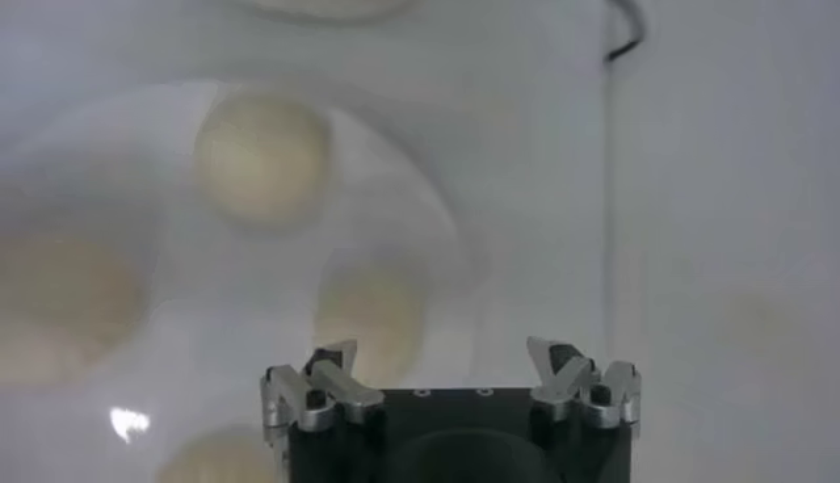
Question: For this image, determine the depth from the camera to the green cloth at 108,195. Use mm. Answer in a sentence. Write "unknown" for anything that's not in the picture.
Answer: unknown

